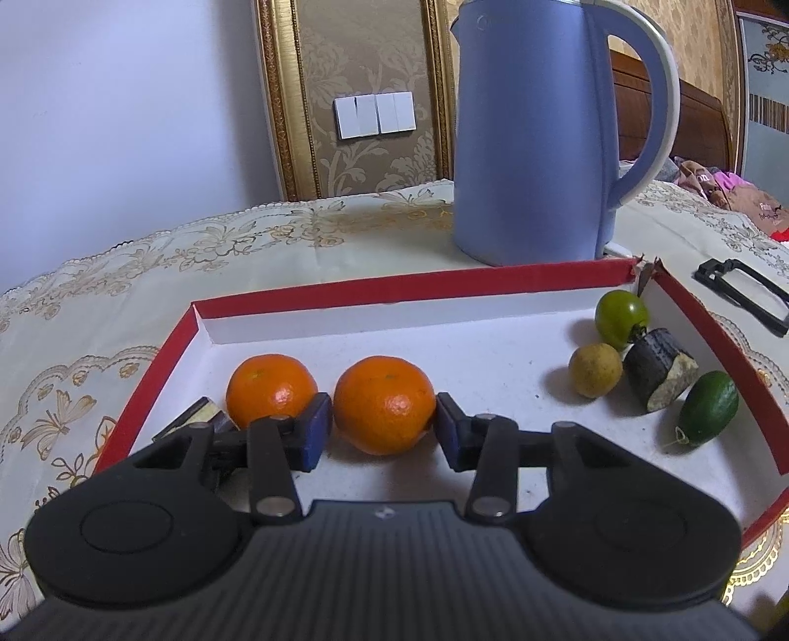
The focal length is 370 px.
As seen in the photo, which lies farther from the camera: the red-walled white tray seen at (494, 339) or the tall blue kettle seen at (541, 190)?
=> The tall blue kettle
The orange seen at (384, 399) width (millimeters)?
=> Approx. 37 mm
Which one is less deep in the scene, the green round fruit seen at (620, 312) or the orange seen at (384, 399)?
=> The orange
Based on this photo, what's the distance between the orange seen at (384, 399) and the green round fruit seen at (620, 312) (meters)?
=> Approx. 0.147 m
